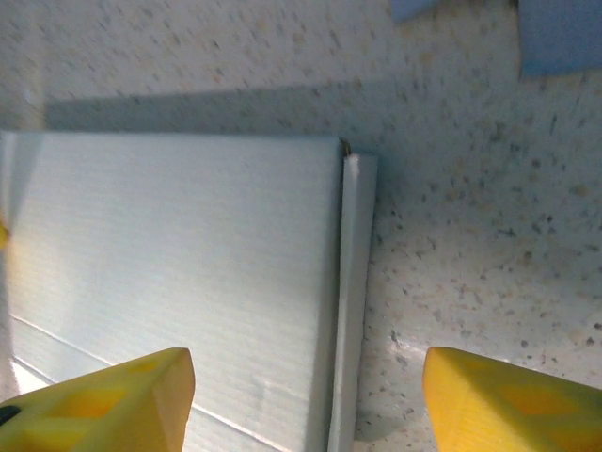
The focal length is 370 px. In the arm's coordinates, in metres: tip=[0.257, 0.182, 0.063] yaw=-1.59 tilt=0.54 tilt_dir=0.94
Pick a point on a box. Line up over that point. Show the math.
Box: pixel (179, 246)
Where the gripper would land: (365, 304)
Gap right in the image ≈ -0.076 m
Gap up in the image ≈ 0.019 m
Image right, in the arm's axes = (cos(yaw), sin(yaw)) = (cos(-1.59), sin(-1.59)) = (-0.019, -1.000)
Image up, in the arm's axes = (-sin(yaw), cos(yaw)) = (1.000, -0.019)
Move = gap right × image right + gap up × image up = -0.076 × (-0.019, -1.000) + 0.019 × (1.000, -0.019) = (0.020, 0.076) m
Target = tip + move = (0.257, 0.182) + (0.020, 0.076) = (0.277, 0.258) m
Length of the move = √(0.020² + 0.076²) = 0.079 m
Lined up already (within 0.02 m)? 0.079 ≥ 0.02, so no
